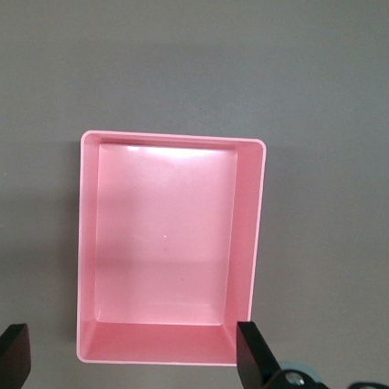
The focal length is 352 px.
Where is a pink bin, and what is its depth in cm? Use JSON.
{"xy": [170, 345], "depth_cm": 53.4}
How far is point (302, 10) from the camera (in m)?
0.531
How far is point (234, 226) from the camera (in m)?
0.558
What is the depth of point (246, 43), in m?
0.534
